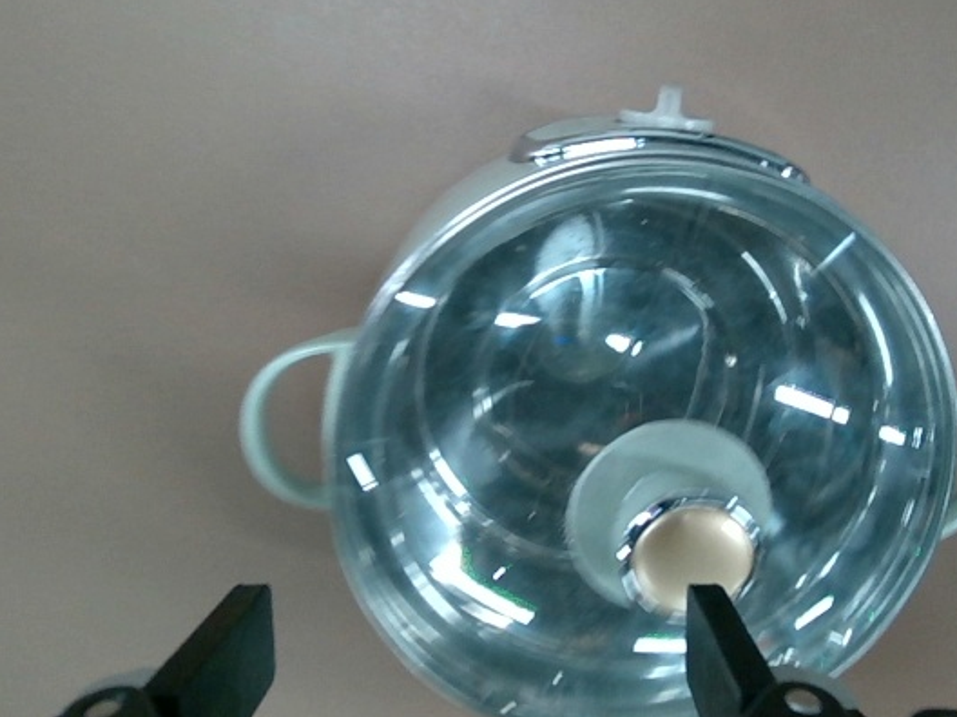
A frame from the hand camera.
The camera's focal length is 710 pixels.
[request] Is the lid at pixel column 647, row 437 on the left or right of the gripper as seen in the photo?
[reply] right
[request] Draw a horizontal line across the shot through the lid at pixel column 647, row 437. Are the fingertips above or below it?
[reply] below
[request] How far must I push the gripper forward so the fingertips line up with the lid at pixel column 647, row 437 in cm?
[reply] around 6.2cm
